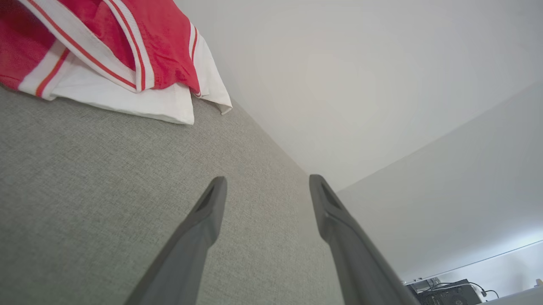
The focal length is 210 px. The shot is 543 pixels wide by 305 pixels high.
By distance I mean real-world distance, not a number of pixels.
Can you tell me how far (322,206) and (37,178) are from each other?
17.4 cm

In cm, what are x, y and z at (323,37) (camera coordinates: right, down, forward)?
(13.4, -27.8, 52.2)

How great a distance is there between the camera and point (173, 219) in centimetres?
17.7

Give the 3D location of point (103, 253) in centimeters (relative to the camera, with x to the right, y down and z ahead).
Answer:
(-11.0, 7.1, 13.2)

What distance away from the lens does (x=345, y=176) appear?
2.604 feet

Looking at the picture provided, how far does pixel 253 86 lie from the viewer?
59.0cm

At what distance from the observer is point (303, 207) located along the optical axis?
0.361 meters

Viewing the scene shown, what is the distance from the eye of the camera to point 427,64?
0.549 m

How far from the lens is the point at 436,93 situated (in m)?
0.595

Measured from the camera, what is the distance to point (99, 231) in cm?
13.7

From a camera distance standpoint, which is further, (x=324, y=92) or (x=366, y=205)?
(x=366, y=205)

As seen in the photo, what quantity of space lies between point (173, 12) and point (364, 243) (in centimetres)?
27.9

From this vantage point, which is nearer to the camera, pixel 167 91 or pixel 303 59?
pixel 167 91

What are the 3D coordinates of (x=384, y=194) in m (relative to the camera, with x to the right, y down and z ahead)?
(0.470, 0.197, 0.851)

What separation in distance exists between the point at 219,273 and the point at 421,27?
0.667 m

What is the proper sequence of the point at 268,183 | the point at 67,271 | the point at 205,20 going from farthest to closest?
the point at 205,20 > the point at 268,183 > the point at 67,271

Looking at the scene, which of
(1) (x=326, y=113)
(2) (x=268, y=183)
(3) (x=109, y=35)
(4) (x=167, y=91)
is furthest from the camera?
(1) (x=326, y=113)

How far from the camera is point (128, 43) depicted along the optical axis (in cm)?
18.5

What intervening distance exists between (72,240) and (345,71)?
0.616m

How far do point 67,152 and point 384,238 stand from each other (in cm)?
120.4

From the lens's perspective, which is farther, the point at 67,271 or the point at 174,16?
the point at 174,16

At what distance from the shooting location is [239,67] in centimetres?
55.9

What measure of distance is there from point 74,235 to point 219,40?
0.511 meters
